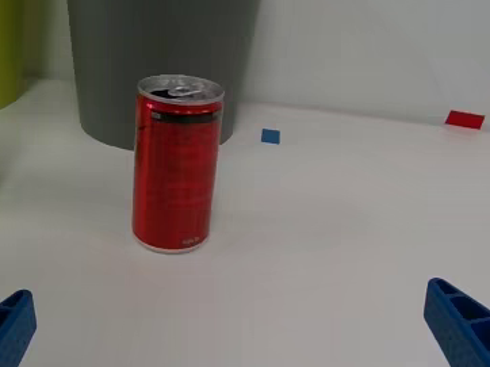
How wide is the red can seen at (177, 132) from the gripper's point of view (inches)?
About 2.0 in across.
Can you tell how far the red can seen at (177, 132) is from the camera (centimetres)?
31.0 cm or so.
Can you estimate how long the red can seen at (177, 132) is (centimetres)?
About 11.2 cm.
